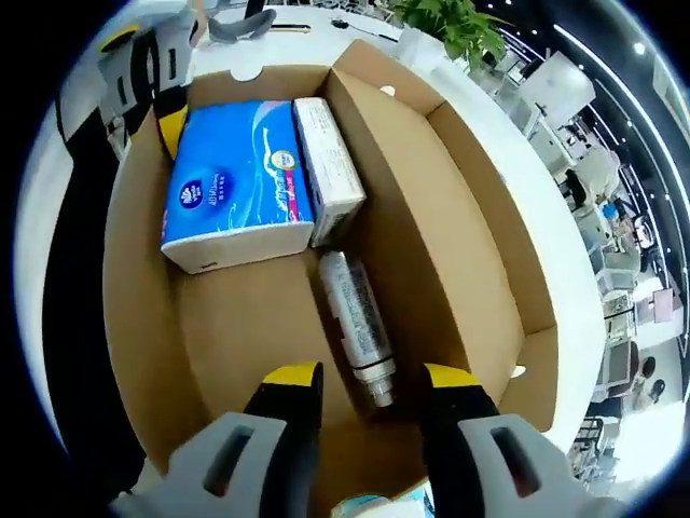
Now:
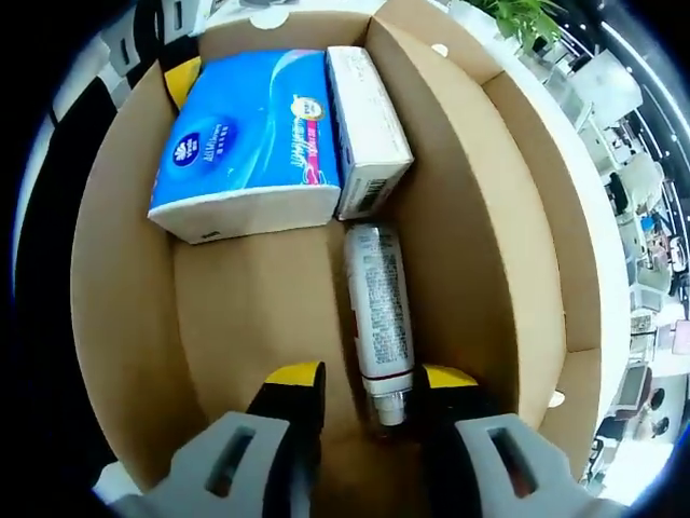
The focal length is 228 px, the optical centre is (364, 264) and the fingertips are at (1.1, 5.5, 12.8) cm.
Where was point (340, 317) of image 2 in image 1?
[323, 324]
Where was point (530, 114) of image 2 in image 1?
[468, 139]
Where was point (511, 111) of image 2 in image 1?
[452, 138]
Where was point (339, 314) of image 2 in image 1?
[322, 322]
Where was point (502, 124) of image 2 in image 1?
[444, 151]
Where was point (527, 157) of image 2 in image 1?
[467, 177]
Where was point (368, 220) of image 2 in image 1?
[336, 246]
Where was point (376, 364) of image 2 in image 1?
[363, 355]
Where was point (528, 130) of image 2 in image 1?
[467, 153]
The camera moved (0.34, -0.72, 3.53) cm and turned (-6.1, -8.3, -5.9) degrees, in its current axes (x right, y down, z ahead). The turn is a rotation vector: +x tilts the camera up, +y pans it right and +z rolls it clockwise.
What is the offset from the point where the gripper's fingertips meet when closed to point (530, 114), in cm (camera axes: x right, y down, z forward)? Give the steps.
Same point in image 1: (468, 139)
Lens distortion: too large to triangulate
Depth by eye ≈ 13.9 cm
Right of the camera ≈ 16.1 cm
Down from the camera ≈ -14.4 cm
Offset = (right, down, depth) − fingertips = (16.1, -14.4, 13.9) − (1.1, 5.5, 12.8) = (15.0, -19.9, 1.1) cm
Between the fingers? no
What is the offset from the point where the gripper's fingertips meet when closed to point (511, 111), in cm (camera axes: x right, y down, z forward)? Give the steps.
Same point in image 1: (452, 138)
Lens distortion: too large to triangulate
Depth by eye ≈ 15.5 cm
Right of the camera ≈ 14.9 cm
Down from the camera ≈ -15.4 cm
Offset = (right, down, depth) − fingertips = (14.9, -15.4, 15.5) − (1.1, 5.5, 12.8) = (13.8, -20.9, 2.7) cm
Between the fingers? no
